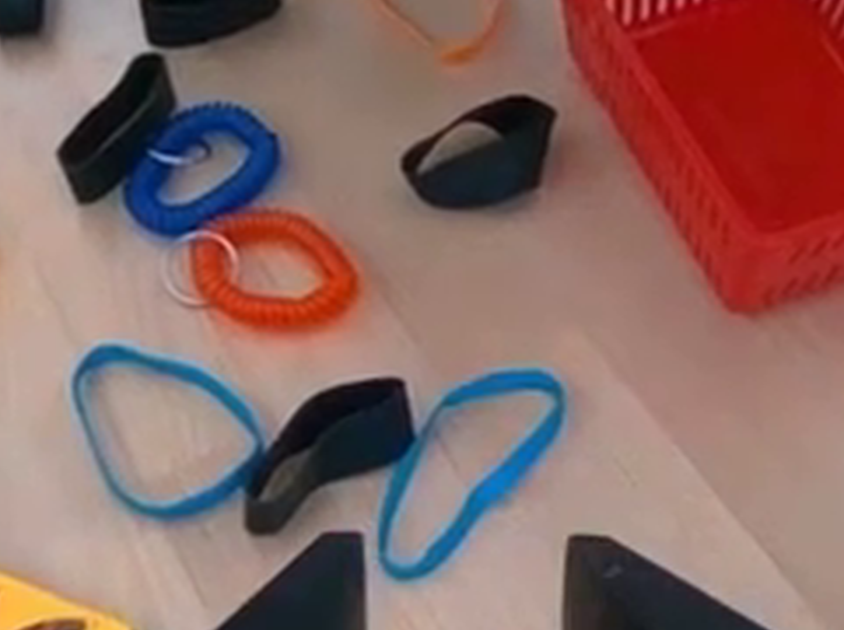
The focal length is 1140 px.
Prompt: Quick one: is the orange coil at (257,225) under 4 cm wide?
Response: No.

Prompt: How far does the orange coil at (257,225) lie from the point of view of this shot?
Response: Approx. 37.9 cm.

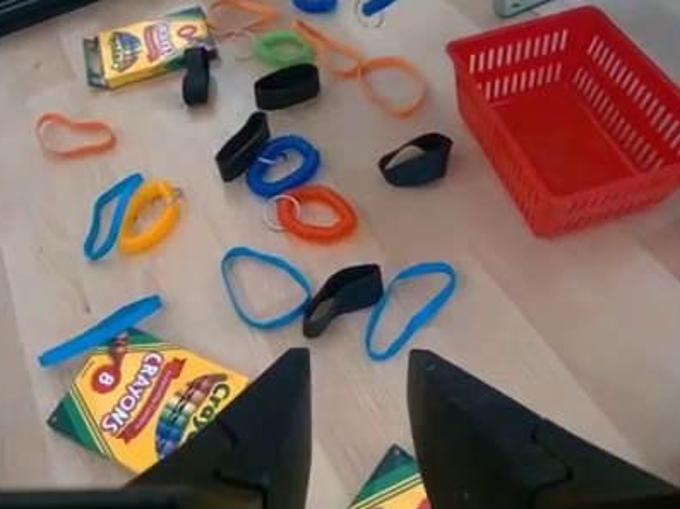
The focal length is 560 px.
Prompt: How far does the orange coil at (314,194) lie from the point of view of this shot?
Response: Approx. 39.0 cm.

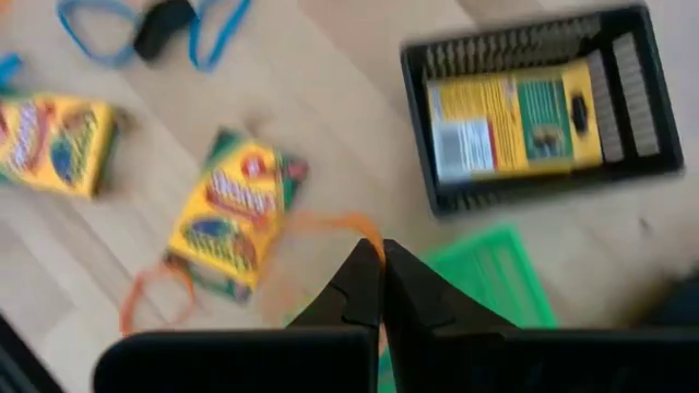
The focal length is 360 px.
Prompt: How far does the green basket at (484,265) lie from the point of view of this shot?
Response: Approx. 26.2 cm.

